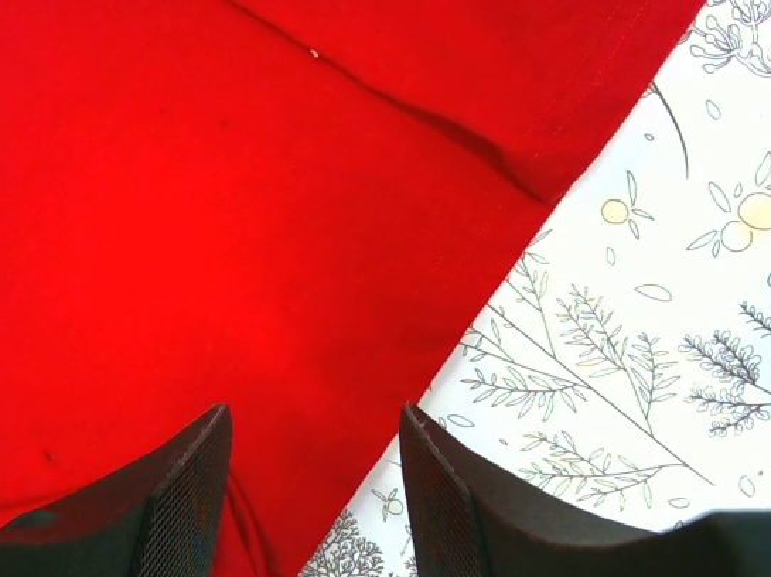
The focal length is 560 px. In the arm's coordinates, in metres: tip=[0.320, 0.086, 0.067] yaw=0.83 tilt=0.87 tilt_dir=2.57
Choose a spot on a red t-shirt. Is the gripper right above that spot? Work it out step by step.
Red t-shirt: pixel (150, 211)
Going straight down, the gripper lands at: (346, 395)
Gap right in the picture ~ -0.075 m
Gap up in the picture ~ 0.070 m
Picture right, in the arm's axes = (cos(yaw), sin(yaw)) = (cos(0.83), sin(0.83)) = (0.675, 0.738)
Picture up, in the arm's axes = (-sin(yaw), cos(yaw)) = (-0.738, 0.675)
Move = gap right * picture right + gap up * picture up = -0.075 * (0.675, 0.738) + 0.070 * (-0.738, 0.675) = (-0.102, -0.008) m
Target = tip + move = (0.320, 0.086) + (-0.102, -0.008) = (0.218, 0.078) m
Distance to move = sqrt((-0.102)**2 + (-0.008)**2) = 0.102 m
Lined up (within 0.02 m)? 0.102 >= 0.02, so no
